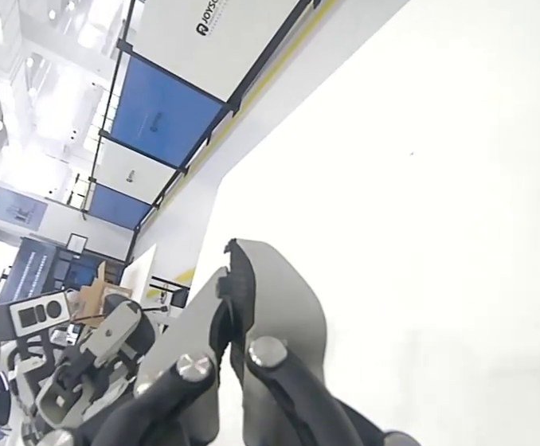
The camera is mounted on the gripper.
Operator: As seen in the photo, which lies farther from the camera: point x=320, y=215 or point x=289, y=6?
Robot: point x=289, y=6
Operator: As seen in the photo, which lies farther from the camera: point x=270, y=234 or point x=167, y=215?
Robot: point x=167, y=215
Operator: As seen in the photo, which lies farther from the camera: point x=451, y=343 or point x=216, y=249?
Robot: point x=216, y=249
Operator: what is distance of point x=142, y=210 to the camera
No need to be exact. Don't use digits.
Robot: four thousand eight hundred twenty-seven millimetres
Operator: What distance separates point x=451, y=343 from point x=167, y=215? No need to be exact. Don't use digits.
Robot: three thousand nine hundred sixteen millimetres
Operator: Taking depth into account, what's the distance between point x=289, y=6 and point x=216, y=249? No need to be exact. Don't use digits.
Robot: two thousand two hundred eighty-four millimetres
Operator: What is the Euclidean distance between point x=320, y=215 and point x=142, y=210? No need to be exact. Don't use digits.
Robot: four thousand seven hundred twenty-seven millimetres
